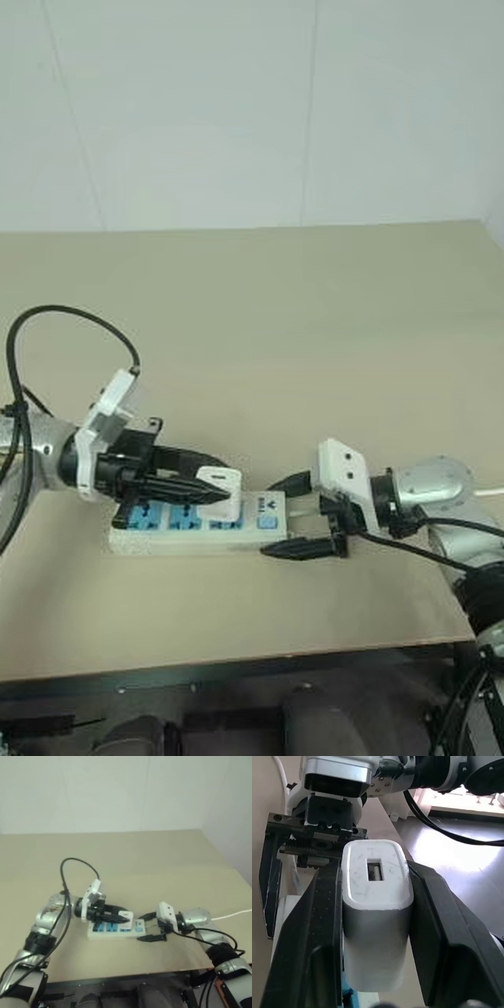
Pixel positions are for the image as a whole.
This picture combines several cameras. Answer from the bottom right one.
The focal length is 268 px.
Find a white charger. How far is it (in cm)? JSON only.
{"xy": [377, 919], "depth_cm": 7.9}
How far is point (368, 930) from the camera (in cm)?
8.1
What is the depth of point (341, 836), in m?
0.198
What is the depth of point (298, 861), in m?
0.228
